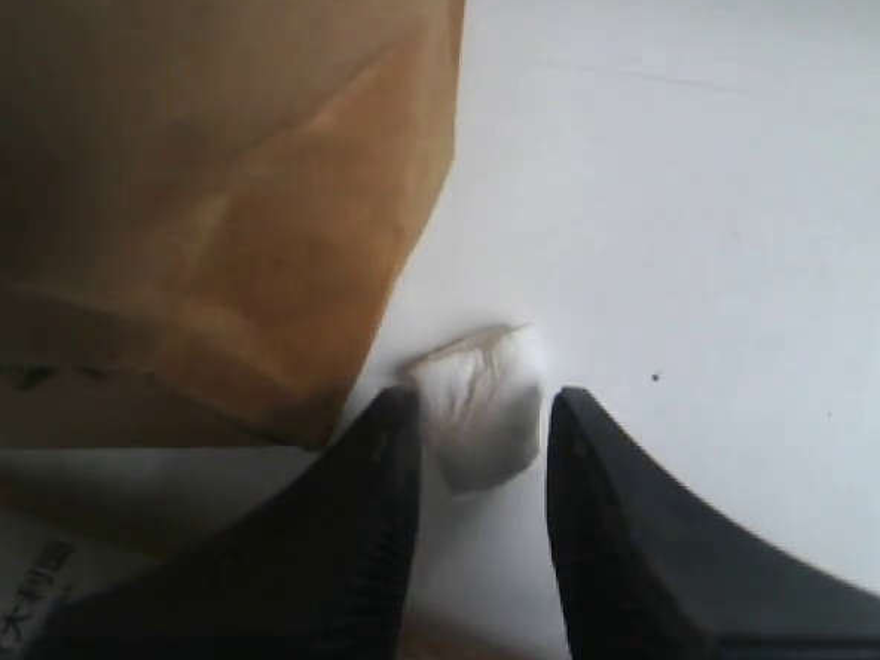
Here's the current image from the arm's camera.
Question: Please report the distance between the lens and the brown paper bag at (x=208, y=171). Measure in centimeters.
Answer: 7.2

Question: by how far is the brown paper bag at (x=208, y=171) above or below the gripper axis in the wrist cam image
Measure in centimeters. Count up as positive.
Answer: 5.8

Question: The brown paper bag at (x=208, y=171) — left of the gripper or not?
Answer: yes

